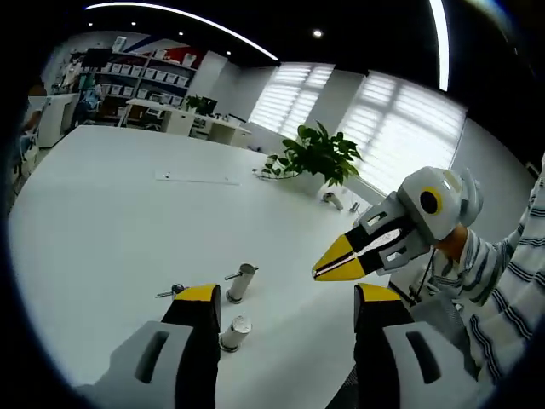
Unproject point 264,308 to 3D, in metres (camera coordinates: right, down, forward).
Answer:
(-0.028, 0.149, 0.236)

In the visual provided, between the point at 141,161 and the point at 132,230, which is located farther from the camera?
the point at 141,161

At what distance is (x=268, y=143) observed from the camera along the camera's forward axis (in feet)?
11.228

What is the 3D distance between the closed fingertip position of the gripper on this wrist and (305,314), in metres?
0.183

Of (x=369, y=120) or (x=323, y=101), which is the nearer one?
(x=369, y=120)

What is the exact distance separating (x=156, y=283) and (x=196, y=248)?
103 millimetres

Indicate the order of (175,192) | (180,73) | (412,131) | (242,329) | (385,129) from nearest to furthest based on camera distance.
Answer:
1. (242,329)
2. (175,192)
3. (412,131)
4. (385,129)
5. (180,73)

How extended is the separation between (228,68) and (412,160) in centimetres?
520.4

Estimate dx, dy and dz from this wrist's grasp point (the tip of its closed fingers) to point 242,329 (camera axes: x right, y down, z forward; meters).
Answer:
(-0.041, 0.053, 0.020)

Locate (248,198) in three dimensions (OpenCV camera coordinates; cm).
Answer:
(-10.8, -2.8, 54.6)

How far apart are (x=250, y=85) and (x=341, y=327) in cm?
515.5

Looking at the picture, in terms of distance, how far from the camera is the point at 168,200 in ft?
1.124

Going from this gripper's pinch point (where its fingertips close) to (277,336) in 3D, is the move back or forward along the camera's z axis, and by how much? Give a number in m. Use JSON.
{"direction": "forward", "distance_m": 0.084}

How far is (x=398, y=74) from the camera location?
1739 mm

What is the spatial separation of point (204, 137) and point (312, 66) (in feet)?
9.738

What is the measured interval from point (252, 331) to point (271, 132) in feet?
11.812

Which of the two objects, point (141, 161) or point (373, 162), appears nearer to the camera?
point (141, 161)

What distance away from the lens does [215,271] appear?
0.844 feet

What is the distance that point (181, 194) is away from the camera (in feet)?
1.278

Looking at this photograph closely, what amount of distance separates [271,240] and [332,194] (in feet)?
2.060

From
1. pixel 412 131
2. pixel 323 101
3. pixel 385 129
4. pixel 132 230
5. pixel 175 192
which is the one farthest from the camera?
pixel 323 101

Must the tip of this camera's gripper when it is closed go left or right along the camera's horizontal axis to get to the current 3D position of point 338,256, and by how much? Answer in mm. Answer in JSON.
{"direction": "right", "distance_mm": 51}

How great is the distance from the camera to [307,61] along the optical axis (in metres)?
2.799

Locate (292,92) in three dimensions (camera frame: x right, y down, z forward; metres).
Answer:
(0.184, -2.361, 3.136)

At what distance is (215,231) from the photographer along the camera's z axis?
1.123 feet

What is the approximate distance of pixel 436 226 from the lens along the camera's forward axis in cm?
12.7

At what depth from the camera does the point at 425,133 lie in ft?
5.552
